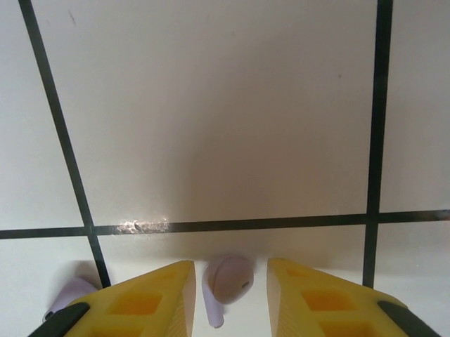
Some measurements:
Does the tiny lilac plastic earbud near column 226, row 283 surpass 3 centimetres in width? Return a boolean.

False

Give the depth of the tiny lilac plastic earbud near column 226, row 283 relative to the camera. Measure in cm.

9.5 centimetres.

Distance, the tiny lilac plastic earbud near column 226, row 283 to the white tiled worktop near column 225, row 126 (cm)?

5.3 centimetres.

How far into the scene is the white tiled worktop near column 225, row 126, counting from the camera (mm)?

86 millimetres.

